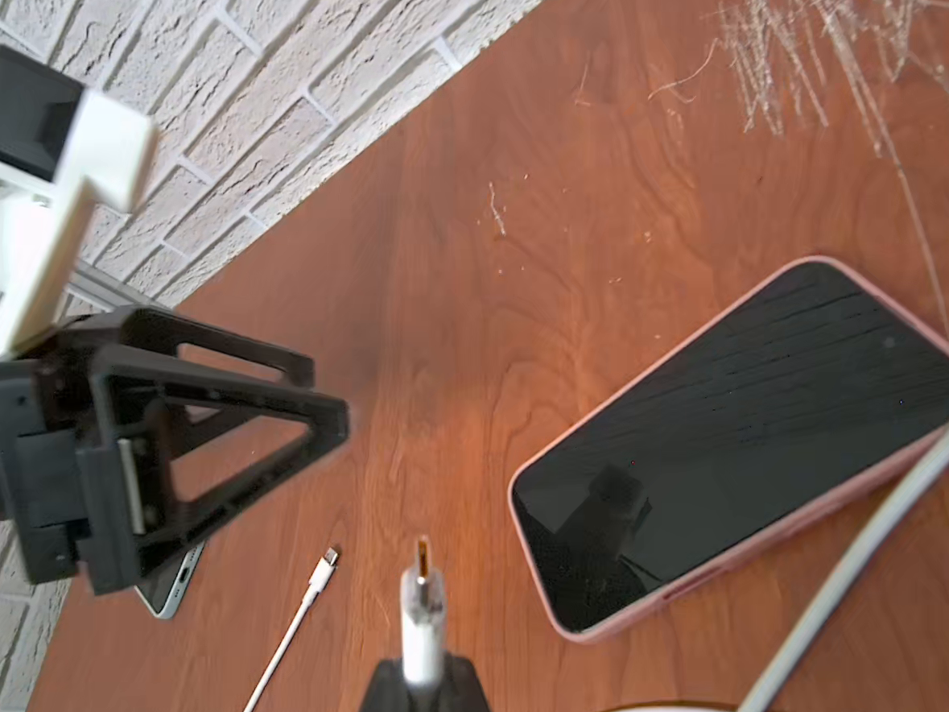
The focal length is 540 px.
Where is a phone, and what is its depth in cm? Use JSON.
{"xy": [811, 390], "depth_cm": 18.7}
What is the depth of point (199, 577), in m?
0.438
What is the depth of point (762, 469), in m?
0.187
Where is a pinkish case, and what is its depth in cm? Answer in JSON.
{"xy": [902, 457], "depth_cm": 16.3}
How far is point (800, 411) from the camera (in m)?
0.186
